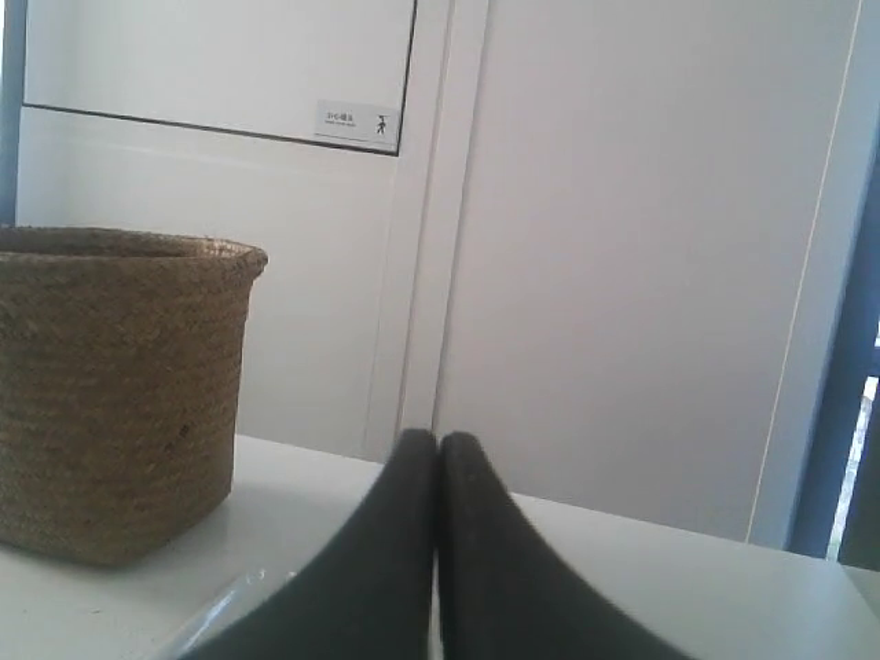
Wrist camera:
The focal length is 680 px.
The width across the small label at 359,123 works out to 6.7 cm.
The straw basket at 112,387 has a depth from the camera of 48.4 cm.
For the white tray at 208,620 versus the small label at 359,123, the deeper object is the small label.
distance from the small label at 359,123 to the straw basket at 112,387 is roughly 73.8 cm
